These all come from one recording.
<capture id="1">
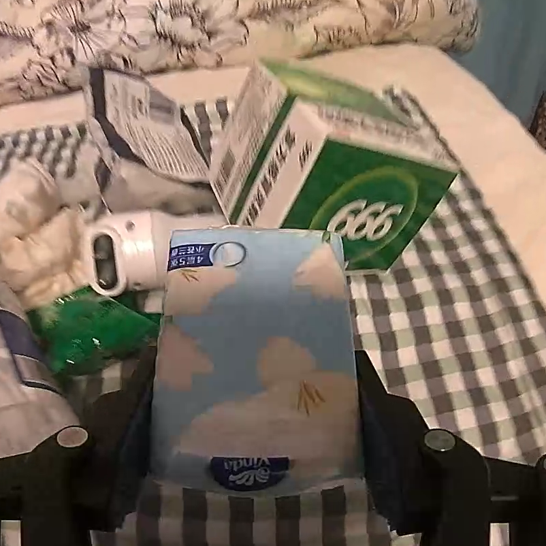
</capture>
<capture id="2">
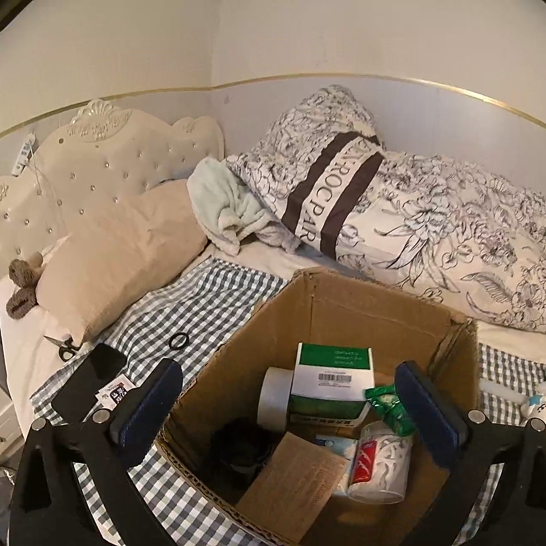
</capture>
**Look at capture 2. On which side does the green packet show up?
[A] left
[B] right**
B

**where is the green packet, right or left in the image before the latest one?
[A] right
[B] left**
B

